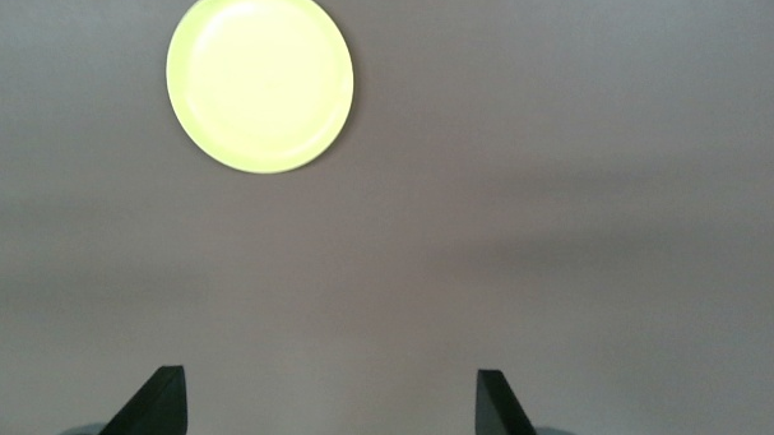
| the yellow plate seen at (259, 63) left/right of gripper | left |
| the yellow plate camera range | 0.501 metres |
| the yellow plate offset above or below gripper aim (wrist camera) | up 0.161 metres |
